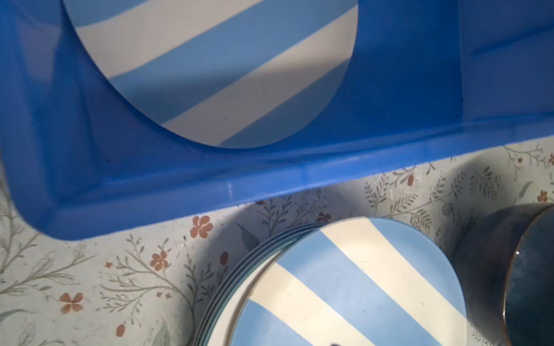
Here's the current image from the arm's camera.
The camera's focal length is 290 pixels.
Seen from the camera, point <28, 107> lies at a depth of 0.093 m.
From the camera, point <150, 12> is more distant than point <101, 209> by 0.083 m.
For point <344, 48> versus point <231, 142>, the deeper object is point <344, 48>.
